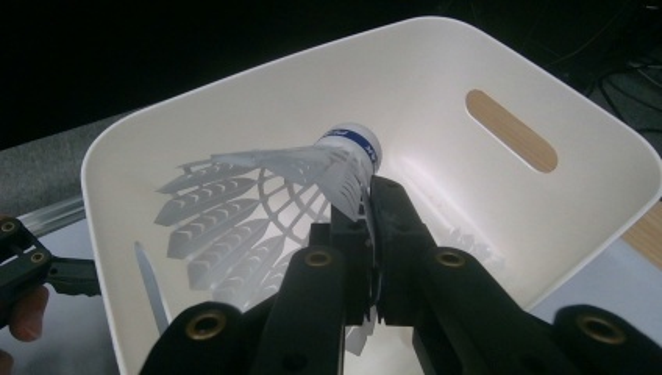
Prompt: Next: depth of pixel (x=72, y=188) minus depth of pixel (x=52, y=328). Tell me briefly.
Response: Roughly 85 cm.

Prompt: Now determine: pixel (x=583, y=17) or pixel (x=111, y=207), which is farther from the camera? Tell me briefly.
Response: Pixel (x=583, y=17) is more distant.

Prompt: What's the depth of pixel (x=144, y=216) in this frame? Tell me briefly.
Response: Looks like 20 cm.

Prompt: Could you estimate how far pixel (x=288, y=63) is from the camera? Tell me briefly.
Response: Roughly 21 cm from the viewpoint.

Prompt: Depth to pixel (x=617, y=186), please. Tell me briefly.
Response: Maybe 19 cm.

Prompt: Estimate, in the real 3D scene, the distance from pixel (x=144, y=216) to pixel (x=617, y=186). Tell me briefly.
Response: Roughly 27 cm.

